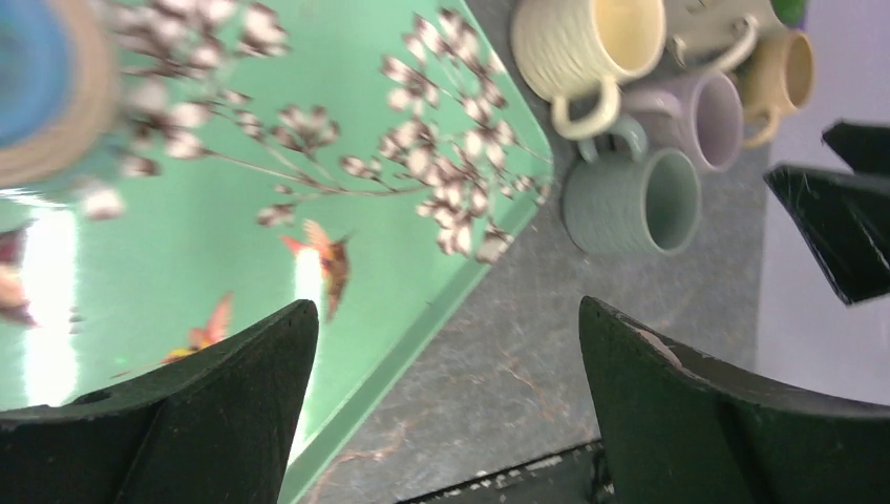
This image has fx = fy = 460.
> Would at least one of these be false in the camera view: 'the lilac mug is right of the gripper', 'the gripper is left of the lilac mug'?
(A) no (B) yes
A
> From the camera's view, which side of the lilac mug, right or left, is nearer to the gripper?
(A) right (B) left
B
